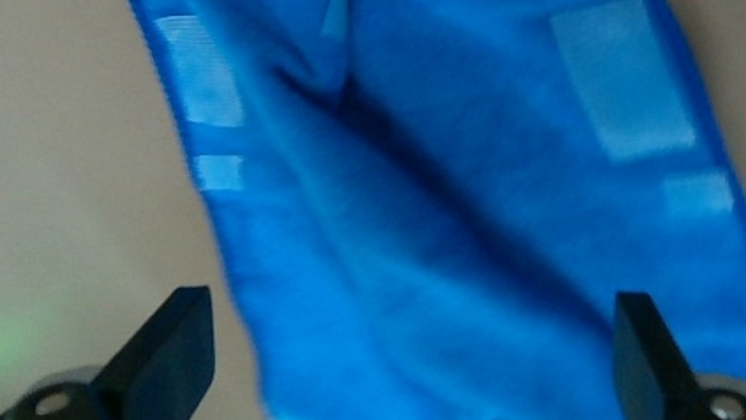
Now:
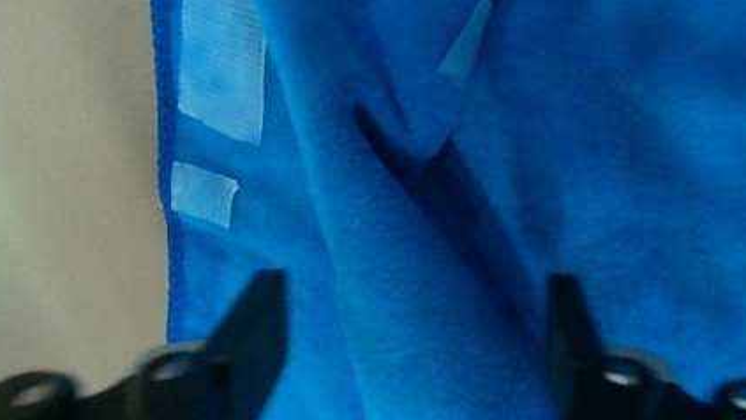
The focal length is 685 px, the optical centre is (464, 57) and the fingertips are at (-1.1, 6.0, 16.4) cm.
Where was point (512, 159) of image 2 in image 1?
[393, 80]
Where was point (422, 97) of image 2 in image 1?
[317, 53]
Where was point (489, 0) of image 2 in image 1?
out of view
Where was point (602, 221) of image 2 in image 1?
[456, 101]
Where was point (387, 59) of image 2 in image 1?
[291, 37]
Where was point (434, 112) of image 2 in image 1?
[328, 60]
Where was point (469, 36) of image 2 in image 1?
[336, 9]
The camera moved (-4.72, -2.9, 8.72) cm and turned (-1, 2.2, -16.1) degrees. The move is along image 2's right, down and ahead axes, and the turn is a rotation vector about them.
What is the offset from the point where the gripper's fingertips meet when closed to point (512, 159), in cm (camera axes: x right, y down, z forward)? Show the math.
Same point in image 1: (393, 80)
Lens distortion: small
Without the rotation = (393, 80) rotated by (1, -2.2, 16.1) degrees = (365, 44)
Disparity in x = 365 − 512 = -147 px
Pixels from centre = 365 − 464 = -99 px
Depth = (focal length × move right − pixels from centre × move ahead) ÷ disparity = (685 × (-4.72) − (-99) × 8.72) ÷ (-147) = (-3233.2 − (-863.28)) ÷ (-147) = -2369.92 ÷ (-147) = 16.1 cm
Right of the camera = (x − centre x) × depth ÷ focal length = (512 − 464) × 16.1 ÷ 685 = 1.1 cm
Down from the camera = (y − centre y) × depth ÷ focal length = (159 − 57) × 16.1 ÷ 685 = 2.4 cm
From the fingertips = (right, down, depth) − fingertips = (1.1, 2.4, 16.1) − (-1.1, 6.0, 16.4) = (2.2, -3.6, -0.3) cm
Between the fingers? no
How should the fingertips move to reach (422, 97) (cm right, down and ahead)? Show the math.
Same point in image 1: (317, 53)
Lens distortion: small
Without the rotation = (317, 53) rotated by (1, -2.2, 16.1) degrees = (298, -4)
Disparity in x = 298 − 422 = -124 px
Pixels from centre = 298 − 464 = -166 px
Depth = (focal length × move right − pixels from centre × move ahead) ÷ disparity = (685 × (-4.72) − (-166) × 8.72) ÷ (-124) = (-3233.2 − (-1447.52)) ÷ (-124) = -1785.68 ÷ (-124) = 14.4 cm
Right of the camera = (x − centre x) × depth ÷ focal length = (422 − 464) × 14.4 ÷ 685 = -0.9 cm
Down from the camera = (y − centre y) × depth ÷ focal length = (97 − 57) × 14.4 ÷ 685 = 0.8 cm
From the fingertips = (right, down, depth) − fingertips = (-0.9, 0.8, 14.4) − (-1.1, 6.0, 16.4) = (0.2, -5.2, -2.0) cm
Between the fingers? no
